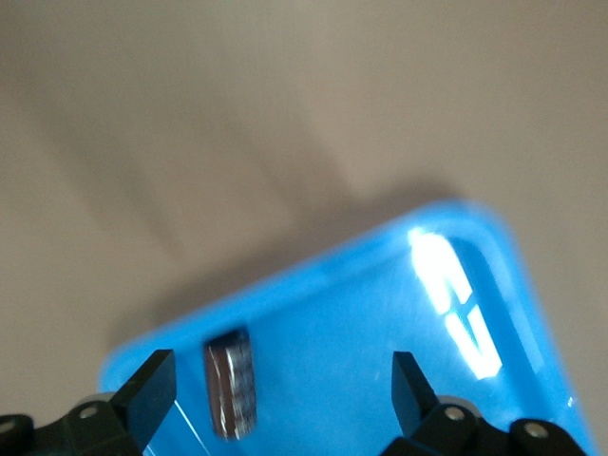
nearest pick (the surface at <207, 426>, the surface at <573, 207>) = surface at <573, 207>
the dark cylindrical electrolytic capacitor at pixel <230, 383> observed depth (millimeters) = 225
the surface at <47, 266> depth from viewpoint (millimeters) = 248
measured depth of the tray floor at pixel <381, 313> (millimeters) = 233
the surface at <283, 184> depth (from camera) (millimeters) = 226
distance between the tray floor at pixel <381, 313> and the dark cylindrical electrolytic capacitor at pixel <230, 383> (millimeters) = 103
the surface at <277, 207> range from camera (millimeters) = 229
